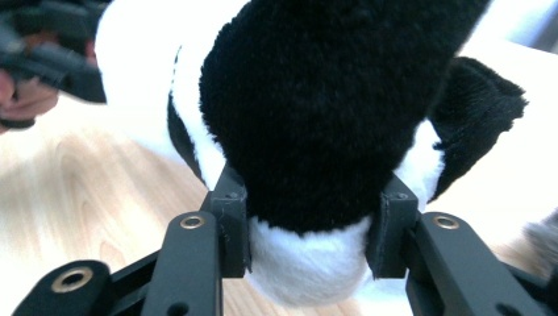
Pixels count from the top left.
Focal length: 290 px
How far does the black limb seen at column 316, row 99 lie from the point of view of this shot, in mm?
about 75 millimeters
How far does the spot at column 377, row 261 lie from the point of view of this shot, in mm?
about 83 millimeters
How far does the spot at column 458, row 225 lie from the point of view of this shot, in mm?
about 73 millimeters
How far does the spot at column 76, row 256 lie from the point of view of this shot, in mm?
about 245 millimeters
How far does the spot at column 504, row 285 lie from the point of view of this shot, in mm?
about 53 millimeters
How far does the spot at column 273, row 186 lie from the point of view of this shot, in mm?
about 87 millimeters
